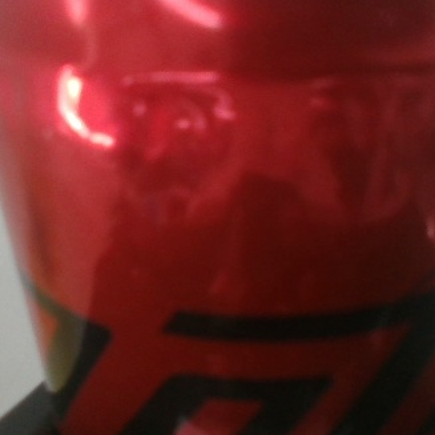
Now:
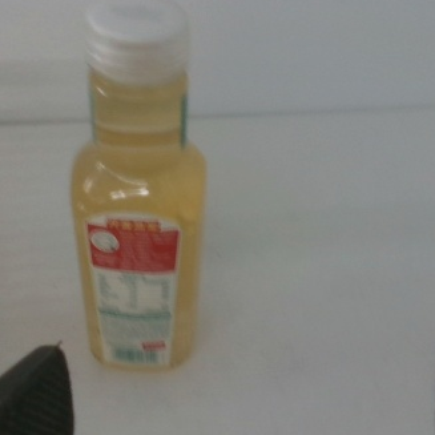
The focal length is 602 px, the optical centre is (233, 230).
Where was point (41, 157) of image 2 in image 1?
out of view
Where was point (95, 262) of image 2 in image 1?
out of view
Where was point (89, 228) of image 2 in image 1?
out of view
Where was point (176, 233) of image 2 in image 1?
out of view
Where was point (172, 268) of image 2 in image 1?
out of view
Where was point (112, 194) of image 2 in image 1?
out of view
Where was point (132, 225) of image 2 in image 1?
out of view
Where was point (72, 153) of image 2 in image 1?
out of view
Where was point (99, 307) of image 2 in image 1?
out of view
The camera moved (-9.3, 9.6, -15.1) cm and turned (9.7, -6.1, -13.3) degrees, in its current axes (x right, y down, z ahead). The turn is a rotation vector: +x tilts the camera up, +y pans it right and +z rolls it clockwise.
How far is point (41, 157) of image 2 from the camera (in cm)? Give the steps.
Match in image 1: out of view, so can't triangulate
Depth by eye ~ 48.3 cm
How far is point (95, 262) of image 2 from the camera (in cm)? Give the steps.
Match in image 1: out of view, so can't triangulate
Depth by eye ~ 27.7 cm
